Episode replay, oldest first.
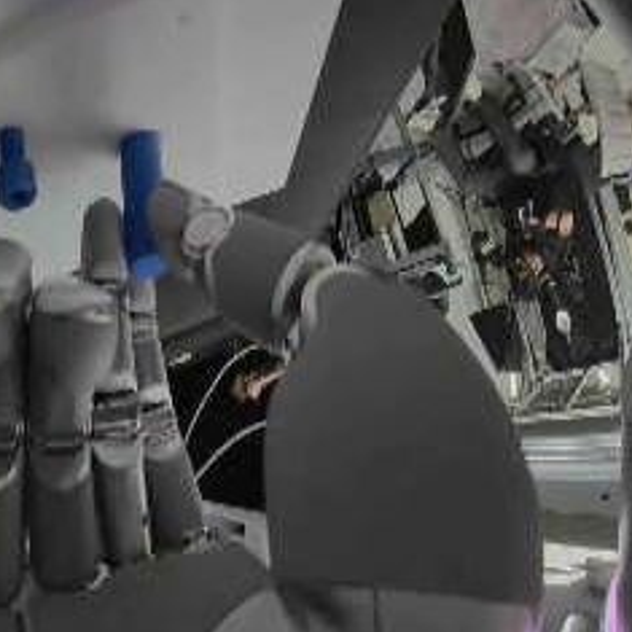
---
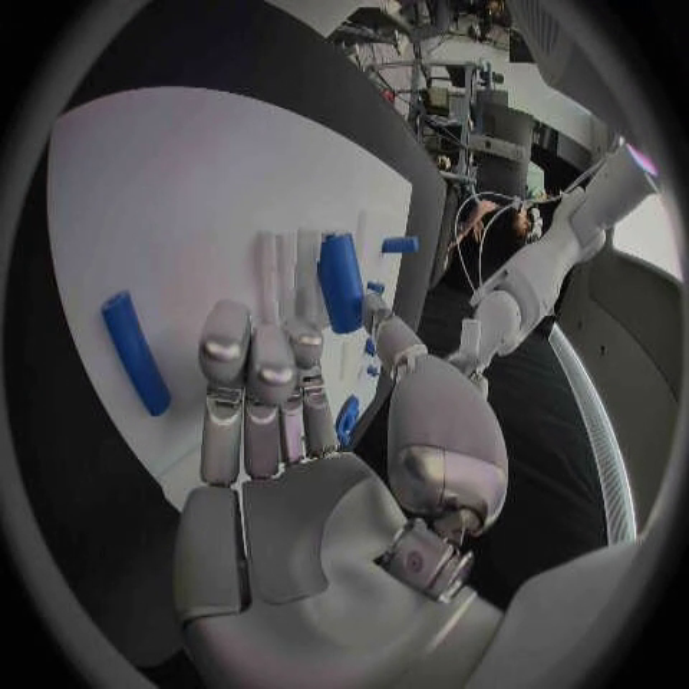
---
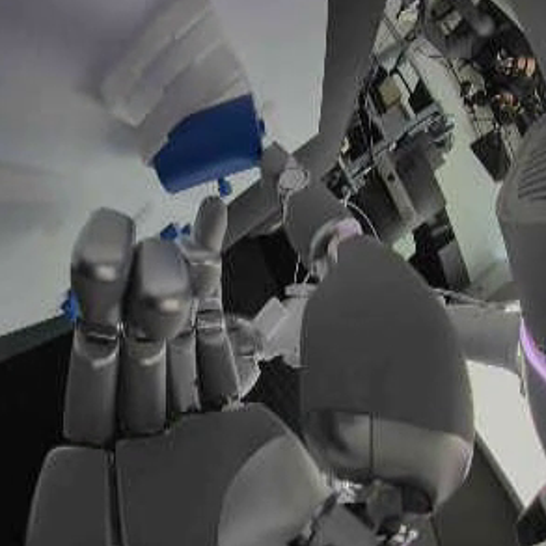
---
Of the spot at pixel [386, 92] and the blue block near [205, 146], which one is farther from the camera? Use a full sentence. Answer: Between the blue block near [205, 146] and the spot at pixel [386, 92], the greater distance from the camera belongs to the spot at pixel [386, 92].
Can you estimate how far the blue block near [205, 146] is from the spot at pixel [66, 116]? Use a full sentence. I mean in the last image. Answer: The segment joining the spot at pixel [66, 116] and the blue block near [205, 146] has a length of 2.8 inches.
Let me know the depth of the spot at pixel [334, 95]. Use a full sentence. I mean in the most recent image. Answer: From where the picture was taken, the spot at pixel [334, 95] is about 9.9 inches away.
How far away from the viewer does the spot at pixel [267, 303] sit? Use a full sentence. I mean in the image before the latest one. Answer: The distance between the camera and the spot at pixel [267, 303] comes out to 5.0 inches.
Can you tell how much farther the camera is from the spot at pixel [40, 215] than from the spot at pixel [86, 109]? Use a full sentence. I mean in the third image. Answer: The additional distance from the camera to the spot at pixel [40, 215], beyond the spot at pixel [86, 109], is 1.0 inches.
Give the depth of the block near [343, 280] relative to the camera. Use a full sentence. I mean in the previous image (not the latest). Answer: The distance between the camera and the block near [343, 280] comes out to 5.3 inches.
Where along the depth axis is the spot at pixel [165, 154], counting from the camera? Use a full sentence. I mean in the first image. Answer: The depth at the spot at pixel [165, 154] is 5.6 inches.
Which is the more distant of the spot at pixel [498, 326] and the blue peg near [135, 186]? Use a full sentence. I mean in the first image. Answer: Between the spot at pixel [498, 326] and the blue peg near [135, 186], the greater distance from the camera belongs to the spot at pixel [498, 326].
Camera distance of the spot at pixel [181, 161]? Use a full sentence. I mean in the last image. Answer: The distance between the lens and the spot at pixel [181, 161] is 4.9 inches.
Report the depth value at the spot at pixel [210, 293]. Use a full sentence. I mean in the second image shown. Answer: Seen from the camera, the spot at pixel [210, 293] lies at a depth of 3.7 inches.
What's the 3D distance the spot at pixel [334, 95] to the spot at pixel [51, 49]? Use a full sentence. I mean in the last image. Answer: The direct distance between the spot at pixel [334, 95] and the spot at pixel [51, 49] works out to 10.5 inches.
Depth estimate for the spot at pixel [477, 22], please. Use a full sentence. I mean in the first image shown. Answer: In camera coordinates, the spot at pixel [477, 22] has a depth of 57.4 inches.
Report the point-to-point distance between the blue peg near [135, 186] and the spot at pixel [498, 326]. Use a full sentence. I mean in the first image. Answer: As the crow flies, the blue peg near [135, 186] to the spot at pixel [498, 326] is 127.0 inches.
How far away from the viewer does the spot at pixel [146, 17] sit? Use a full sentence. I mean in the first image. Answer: The image puts the spot at pixel [146, 17] at a depth of 3.2 inches.
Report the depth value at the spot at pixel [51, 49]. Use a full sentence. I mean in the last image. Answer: The spot at pixel [51, 49] appears at a camera distance of 2.0 inches.
